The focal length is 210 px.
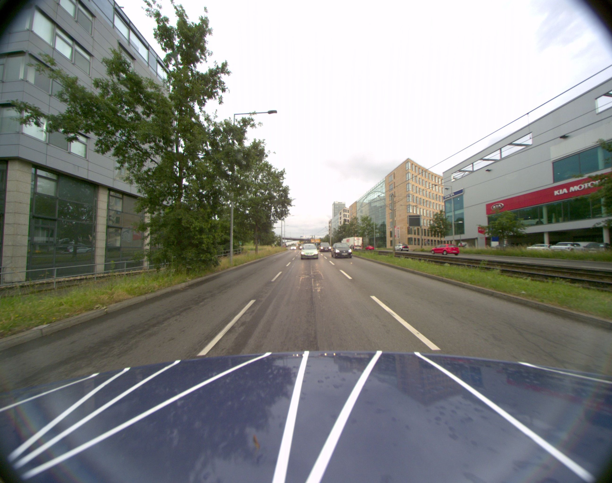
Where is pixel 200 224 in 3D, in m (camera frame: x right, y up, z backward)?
(-4.60, 0.85, -9.23)

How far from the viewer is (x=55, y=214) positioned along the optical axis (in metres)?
15.3

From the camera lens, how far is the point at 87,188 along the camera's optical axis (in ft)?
57.2

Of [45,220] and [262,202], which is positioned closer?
[45,220]

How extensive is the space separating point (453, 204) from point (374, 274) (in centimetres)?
3342

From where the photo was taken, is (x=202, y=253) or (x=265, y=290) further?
(x=202, y=253)

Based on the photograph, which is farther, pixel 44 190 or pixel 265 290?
pixel 44 190

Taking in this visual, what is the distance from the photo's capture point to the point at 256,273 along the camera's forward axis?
1205cm

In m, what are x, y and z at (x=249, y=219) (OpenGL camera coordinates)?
(-7.56, 3.19, -27.98)

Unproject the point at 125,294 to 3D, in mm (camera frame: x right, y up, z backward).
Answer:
(-5406, -1515, -6414)

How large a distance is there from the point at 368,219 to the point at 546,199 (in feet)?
148

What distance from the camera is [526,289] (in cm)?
627

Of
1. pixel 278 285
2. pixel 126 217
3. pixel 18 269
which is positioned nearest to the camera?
pixel 278 285

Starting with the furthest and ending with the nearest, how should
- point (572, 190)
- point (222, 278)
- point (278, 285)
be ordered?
point (572, 190) > point (222, 278) > point (278, 285)

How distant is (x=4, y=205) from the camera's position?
13426 millimetres

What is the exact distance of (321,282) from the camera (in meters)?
9.06

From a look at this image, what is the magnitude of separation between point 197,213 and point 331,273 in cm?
754

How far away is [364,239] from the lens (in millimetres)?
65991

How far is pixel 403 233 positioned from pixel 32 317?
7635 centimetres

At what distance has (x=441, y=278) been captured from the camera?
8.51 m

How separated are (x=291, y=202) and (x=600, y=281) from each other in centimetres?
2263

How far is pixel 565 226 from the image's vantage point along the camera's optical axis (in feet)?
93.8

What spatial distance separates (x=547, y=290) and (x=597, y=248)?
22736 mm
